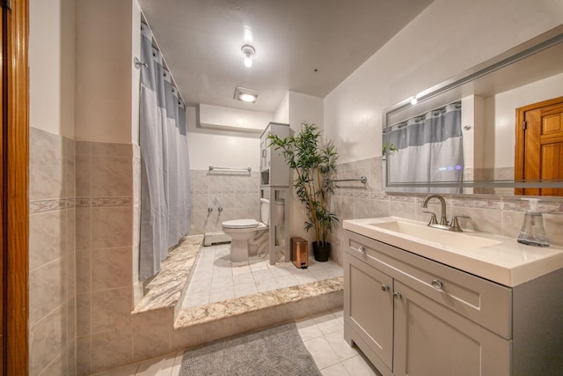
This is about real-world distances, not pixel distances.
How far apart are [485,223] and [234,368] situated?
1645 mm

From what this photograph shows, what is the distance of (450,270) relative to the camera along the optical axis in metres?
0.66

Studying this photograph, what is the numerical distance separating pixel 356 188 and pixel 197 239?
2.29 meters

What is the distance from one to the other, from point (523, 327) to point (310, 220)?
1.89m

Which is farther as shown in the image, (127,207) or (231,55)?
(231,55)

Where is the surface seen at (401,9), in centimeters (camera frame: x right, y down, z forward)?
(85, -127, 129)

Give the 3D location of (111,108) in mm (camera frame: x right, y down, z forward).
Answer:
(-1038, -483, 1105)

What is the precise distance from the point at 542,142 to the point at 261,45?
1.91 m

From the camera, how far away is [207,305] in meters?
1.40

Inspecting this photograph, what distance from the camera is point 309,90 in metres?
2.34

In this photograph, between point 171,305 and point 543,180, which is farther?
point 171,305

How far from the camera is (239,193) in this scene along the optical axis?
10.3ft

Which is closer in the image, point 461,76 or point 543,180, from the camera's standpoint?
point 543,180

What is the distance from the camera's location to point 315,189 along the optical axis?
241 cm

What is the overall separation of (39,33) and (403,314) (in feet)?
6.99

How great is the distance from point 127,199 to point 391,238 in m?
1.52

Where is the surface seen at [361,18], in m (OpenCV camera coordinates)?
(0.60, -1.28, 1.36)

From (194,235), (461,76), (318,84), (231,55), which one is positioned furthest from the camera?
(194,235)

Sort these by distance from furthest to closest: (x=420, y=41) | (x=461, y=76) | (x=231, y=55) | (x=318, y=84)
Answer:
(x=318, y=84), (x=231, y=55), (x=420, y=41), (x=461, y=76)

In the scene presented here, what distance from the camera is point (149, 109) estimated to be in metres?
1.33

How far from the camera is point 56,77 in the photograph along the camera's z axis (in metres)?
0.93

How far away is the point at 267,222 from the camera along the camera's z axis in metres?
2.41

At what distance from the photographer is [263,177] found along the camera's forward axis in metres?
2.92
